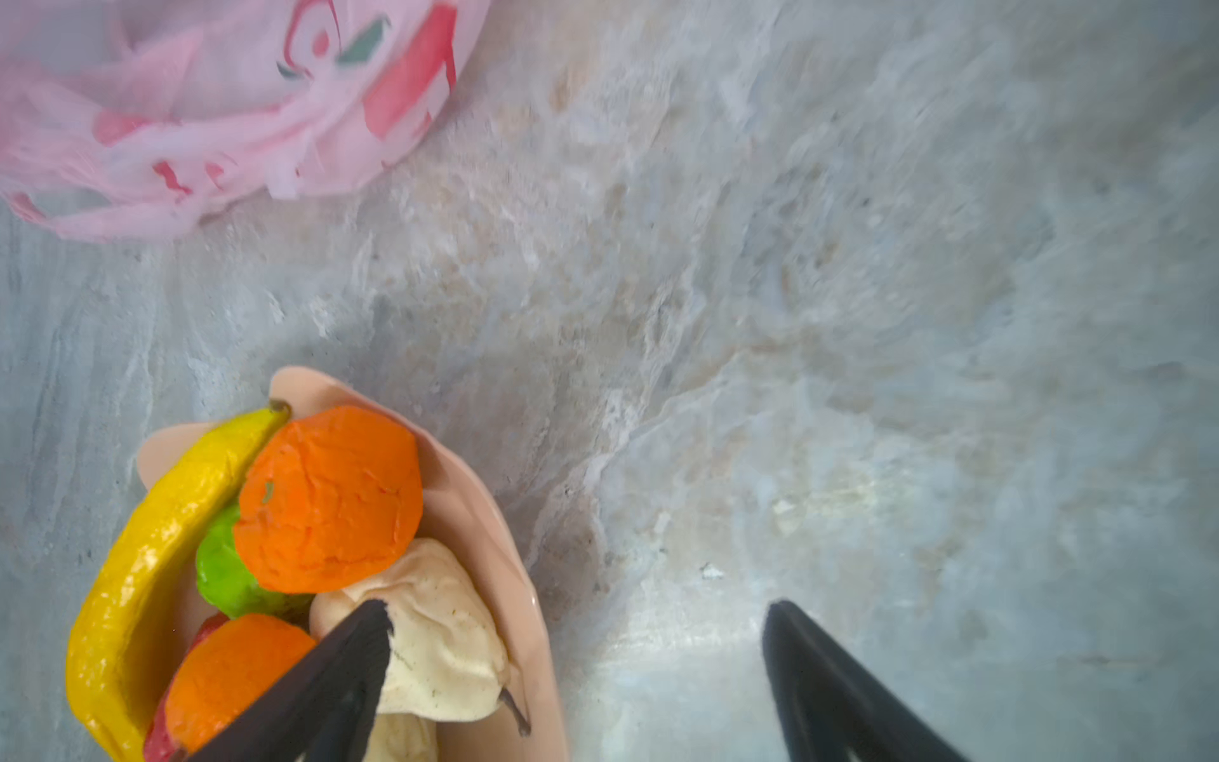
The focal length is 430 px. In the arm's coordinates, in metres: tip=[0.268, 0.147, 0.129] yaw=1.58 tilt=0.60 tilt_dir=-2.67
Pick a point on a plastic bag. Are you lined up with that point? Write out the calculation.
Plastic bag: at (171, 106)
Going straight down, the gripper lands at: (644, 508)
Offset right in the image ≈ -0.331 m
Offset up in the image ≈ 0.248 m
Image right, in the arm's axes = (cos(yaw), sin(yaw)) = (cos(1.58), sin(1.58)) = (-0.009, 1.000)
Image up, in the arm's axes = (-sin(yaw), cos(yaw)) = (-1.000, -0.009)
Move = offset right * image right + offset up * image up = -0.331 * (-0.009, 1.000) + 0.248 * (-1.000, -0.009) = (-0.245, -0.333) m
Target = tip + move = (0.268, 0.147) + (-0.245, -0.333) = (0.023, -0.186) m
Distance to move = sqrt((-0.245)^2 + (-0.333)^2) = 0.413 m
Lined up (within 0.02 m)? 0.413 >= 0.02, so no
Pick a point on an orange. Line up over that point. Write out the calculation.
Orange: at (332, 493)
Going straight down, the gripper lands at: (644, 508)
Offset right in the image ≈ -0.093 m
Offset up in the image ≈ 0.018 m
Image right, in the arm's axes = (cos(yaw), sin(yaw)) = (cos(1.58), sin(1.58)) = (-0.009, 1.000)
Image up, in the arm's axes = (-sin(yaw), cos(yaw)) = (-1.000, -0.009)
Move = offset right * image right + offset up * image up = -0.093 * (-0.009, 1.000) + 0.018 * (-1.000, -0.009) = (-0.017, -0.093) m
Target = tip + move = (0.268, 0.147) + (-0.017, -0.093) = (0.251, 0.054) m
Distance to move = sqrt((-0.017)^2 + (-0.093)^2) = 0.095 m
Lined up before the move (within 0.02 m)? 0.095 >= 0.02, so no
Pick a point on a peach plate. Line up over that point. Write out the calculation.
Peach plate: at (505, 588)
Going straight down, the gripper lands at: (644, 508)
Offset right in the image ≈ -0.053 m
Offset up in the image ≈ -0.027 m
Image right, in the arm's axes = (cos(yaw), sin(yaw)) = (cos(1.58), sin(1.58)) = (-0.009, 1.000)
Image up, in the arm's axes = (-sin(yaw), cos(yaw)) = (-1.000, -0.009)
Move = offset right * image right + offset up * image up = -0.053 * (-0.009, 1.000) + (-0.027) * (-1.000, -0.009) = (0.027, -0.053) m
Target = tip + move = (0.268, 0.147) + (0.027, -0.053) = (0.295, 0.094) m
Distance to move = sqrt(0.027^2 + (-0.053)^2) = 0.059 m
Lined up before the move (within 0.02 m)? 0.059 >= 0.02, so no
